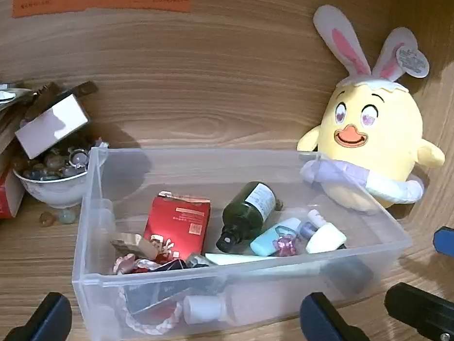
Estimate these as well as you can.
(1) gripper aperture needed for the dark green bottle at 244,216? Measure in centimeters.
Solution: 4.1 cm
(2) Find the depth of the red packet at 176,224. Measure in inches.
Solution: 10.7 in
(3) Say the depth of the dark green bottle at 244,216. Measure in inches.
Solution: 10.9 in
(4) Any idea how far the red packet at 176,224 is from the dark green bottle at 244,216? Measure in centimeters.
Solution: 6.4 cm
